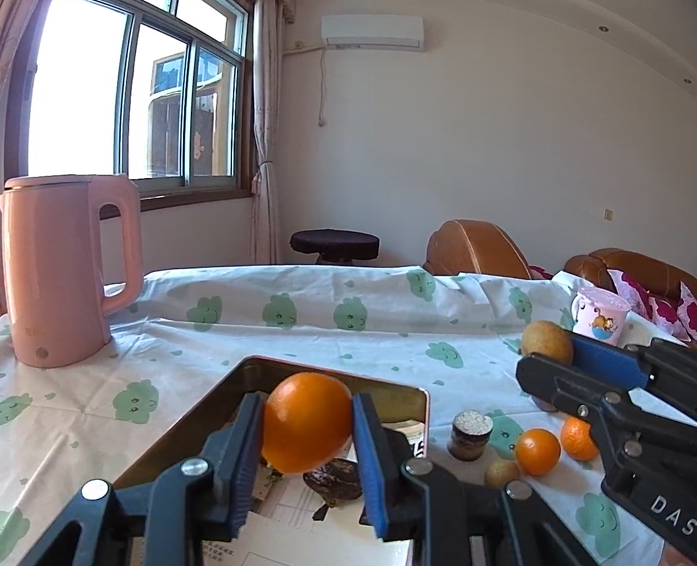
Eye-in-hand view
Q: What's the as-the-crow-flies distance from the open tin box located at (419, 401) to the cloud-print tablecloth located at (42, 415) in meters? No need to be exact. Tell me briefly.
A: Around 0.3 m, point to point.
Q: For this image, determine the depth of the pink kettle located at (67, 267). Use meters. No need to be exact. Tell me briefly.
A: Somewhere near 0.3 m.
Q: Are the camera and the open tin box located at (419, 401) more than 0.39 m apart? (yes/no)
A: No
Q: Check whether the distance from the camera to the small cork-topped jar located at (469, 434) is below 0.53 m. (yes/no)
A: Yes
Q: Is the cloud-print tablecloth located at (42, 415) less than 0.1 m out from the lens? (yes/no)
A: No
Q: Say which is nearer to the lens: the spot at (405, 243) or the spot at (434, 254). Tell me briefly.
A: the spot at (434, 254)
